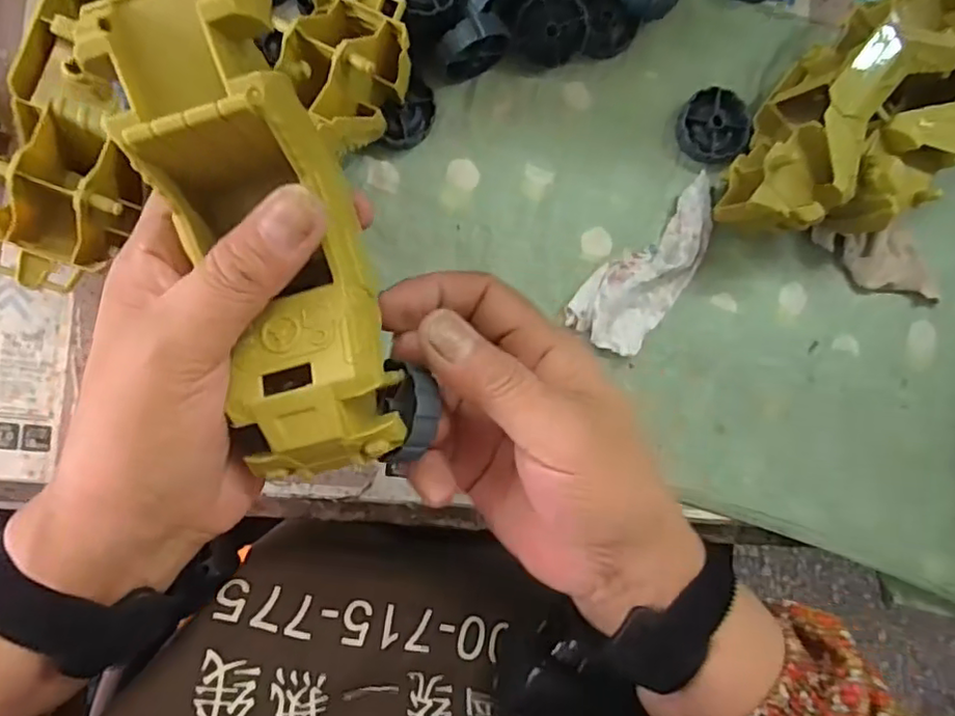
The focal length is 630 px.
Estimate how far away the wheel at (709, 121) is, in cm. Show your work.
Endpoints: (713, 86), (713, 165)
Real size ≈ 4.5 cm
Apparent size = 165 - 86 = 79 px
Distance from the camera = focal length × real size / apparent size = 630 × 4.5 / 79 = 35.9 cm
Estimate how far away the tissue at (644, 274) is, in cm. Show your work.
Endpoints: (711, 181), (591, 343)
Real size ≈ 11.1 cm
Apparent size = √((711 - 591)² + (343 - 181)²) = 202 px
Distance from the camera = focal length × real size / apparent size = 630 × 11.1 / 202 = 34.6 cm
